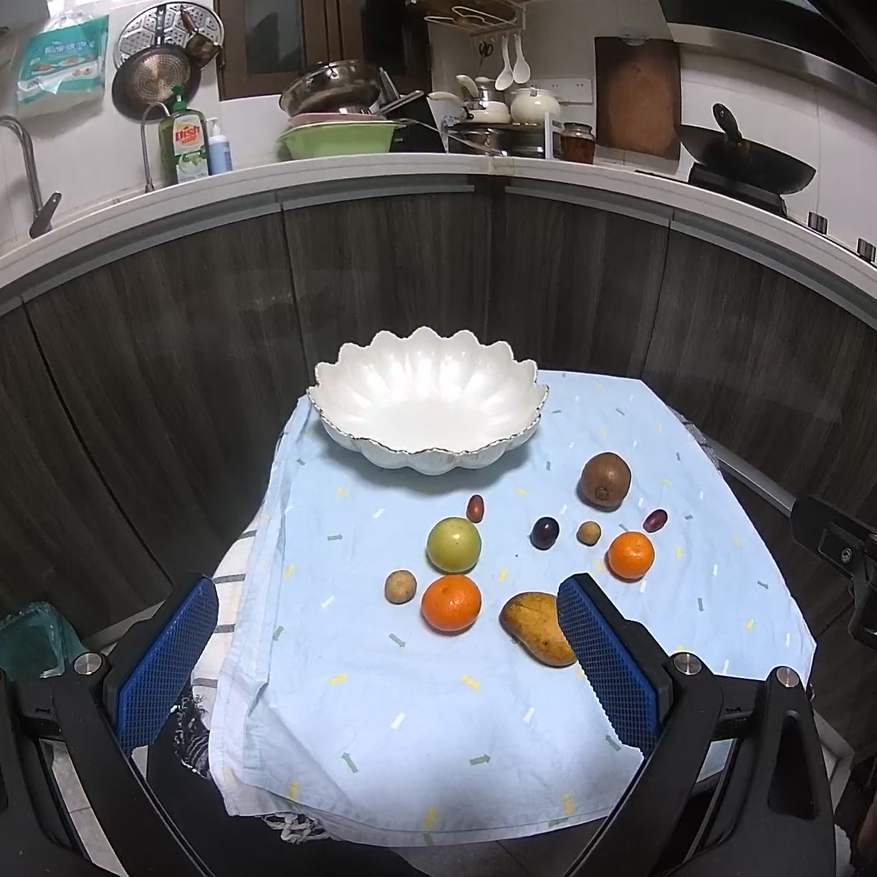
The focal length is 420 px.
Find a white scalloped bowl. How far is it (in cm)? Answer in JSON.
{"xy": [431, 403], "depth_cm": 55.2}
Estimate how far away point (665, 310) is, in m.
0.520
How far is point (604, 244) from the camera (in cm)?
55.8
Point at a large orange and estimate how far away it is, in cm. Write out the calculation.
Location: (453, 598)
Edges: (430, 625), (473, 582)
Span in the image = sqrt((473 - 430)**2 + (625 - 582)**2) = 61 px
Physical span ~ 4.7 cm
Distance from the camera = focal length * physical span / span in the image = 420 * 4.7 / 61 = 32.4 cm
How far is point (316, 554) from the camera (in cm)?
37.5
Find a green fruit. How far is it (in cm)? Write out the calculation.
Location: (453, 546)
Edges: (426, 545), (481, 545)
Span in the image = 481 - 426 = 55 px
Physical span ~ 4.7 cm
Distance from the camera = focal length * physical span / span in the image = 420 * 4.7 / 55 = 35.9 cm
